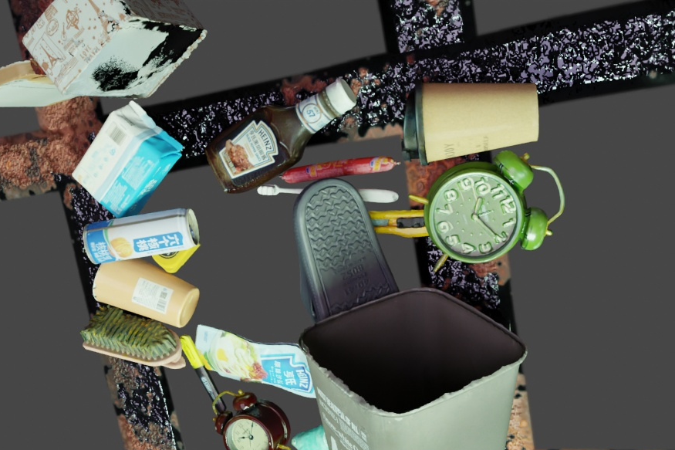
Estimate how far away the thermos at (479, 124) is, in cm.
76.3
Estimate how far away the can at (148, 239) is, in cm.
90.2
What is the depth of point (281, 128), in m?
0.830
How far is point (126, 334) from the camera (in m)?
0.950
